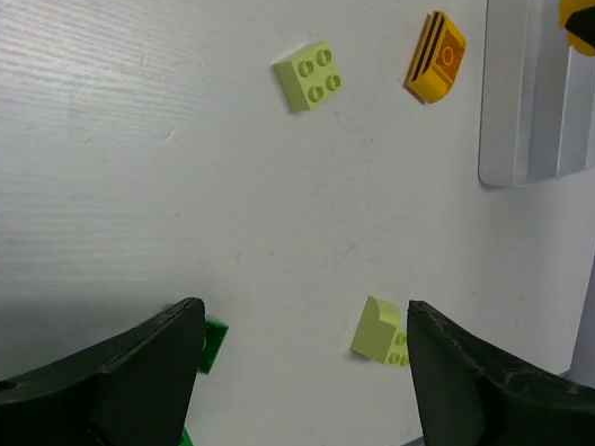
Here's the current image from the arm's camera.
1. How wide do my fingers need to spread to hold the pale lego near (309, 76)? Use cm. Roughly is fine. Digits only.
4
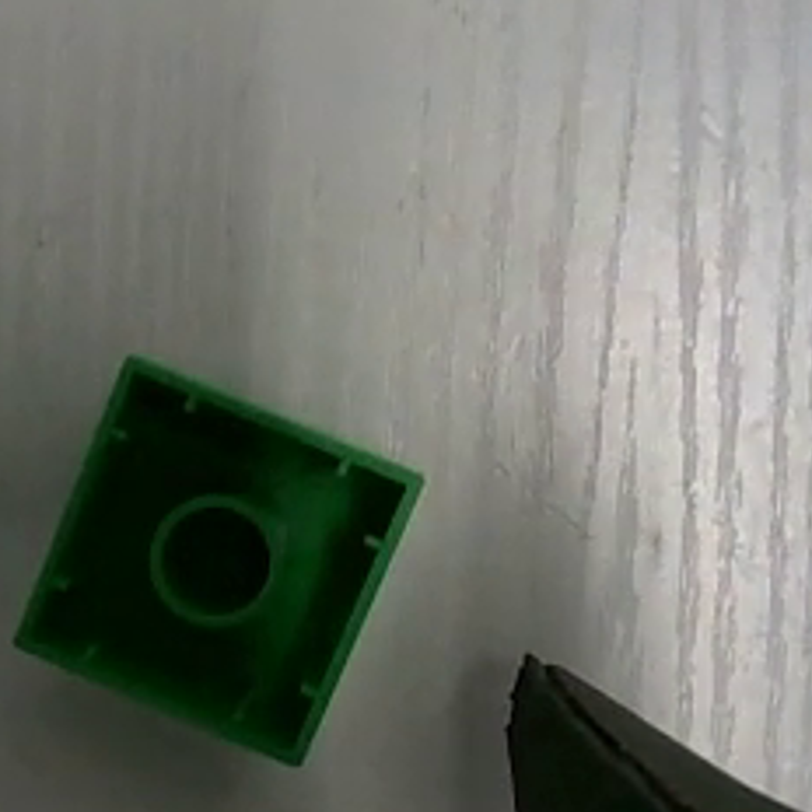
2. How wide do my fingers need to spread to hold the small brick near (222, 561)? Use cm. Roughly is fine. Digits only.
3
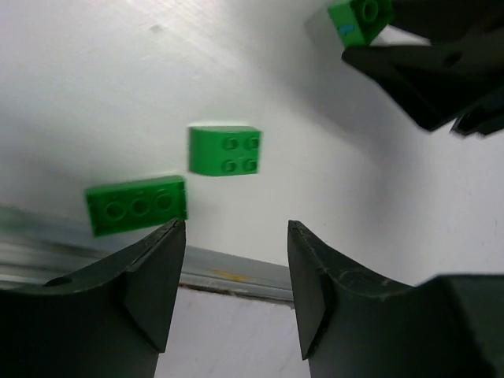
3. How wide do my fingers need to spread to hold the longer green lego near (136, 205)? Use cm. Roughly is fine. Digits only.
3
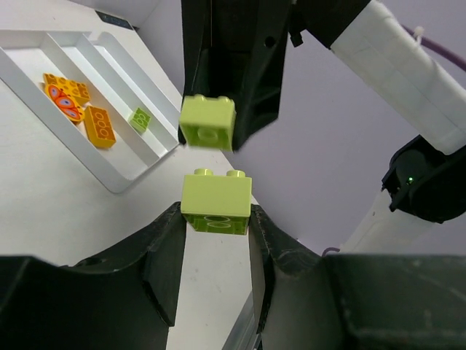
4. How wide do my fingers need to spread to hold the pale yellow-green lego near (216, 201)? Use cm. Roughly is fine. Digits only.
3
